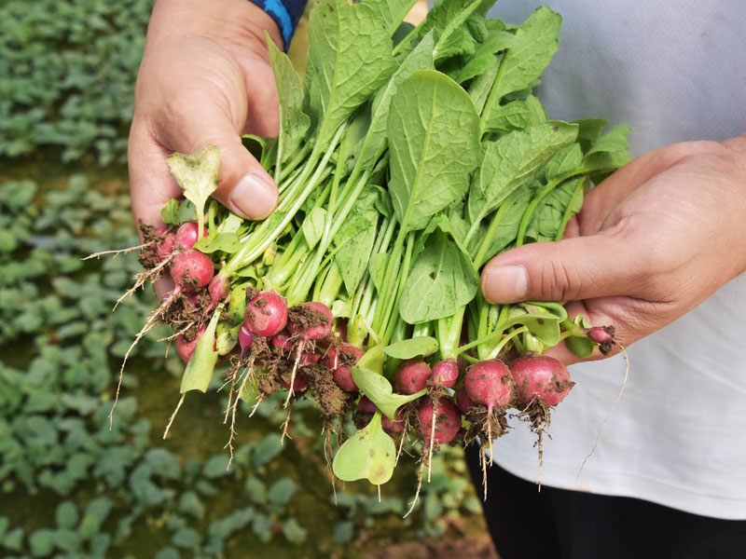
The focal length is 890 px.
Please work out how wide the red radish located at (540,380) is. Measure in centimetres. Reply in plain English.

A grasp on the red radish located at (540,380) requires a jaw opening of about 2.3 cm.

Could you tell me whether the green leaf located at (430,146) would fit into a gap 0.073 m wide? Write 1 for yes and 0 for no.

1

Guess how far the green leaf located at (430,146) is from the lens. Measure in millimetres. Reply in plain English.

Seen from the camera, the green leaf located at (430,146) lies at a depth of 328 mm.

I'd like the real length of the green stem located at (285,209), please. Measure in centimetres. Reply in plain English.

In real life, the green stem located at (285,209) is about 7.4 cm long.

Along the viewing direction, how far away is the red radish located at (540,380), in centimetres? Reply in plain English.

Relative to the camera, the red radish located at (540,380) sits at a depth of 33.0 cm.

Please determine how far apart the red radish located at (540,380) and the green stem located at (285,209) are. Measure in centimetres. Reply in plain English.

The segment joining the red radish located at (540,380) and the green stem located at (285,209) has a length of 12.2 cm.

